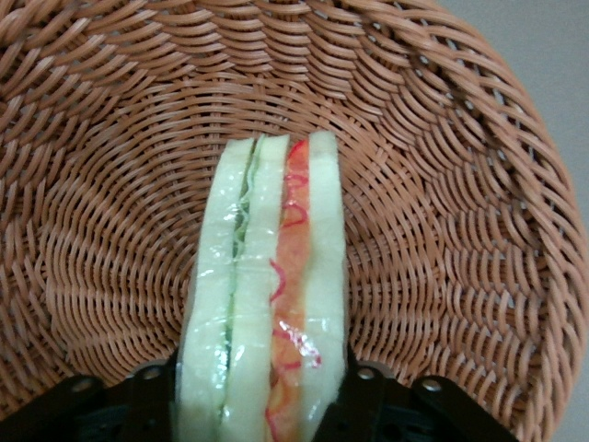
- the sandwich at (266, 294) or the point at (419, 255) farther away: The point at (419, 255)
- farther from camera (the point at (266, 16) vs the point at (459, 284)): The point at (459, 284)
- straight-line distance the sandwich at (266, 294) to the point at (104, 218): 11.8 centimeters
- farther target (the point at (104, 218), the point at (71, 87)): The point at (104, 218)
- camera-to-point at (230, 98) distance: 16.6 centimeters
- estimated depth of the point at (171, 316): 19.1 centimeters
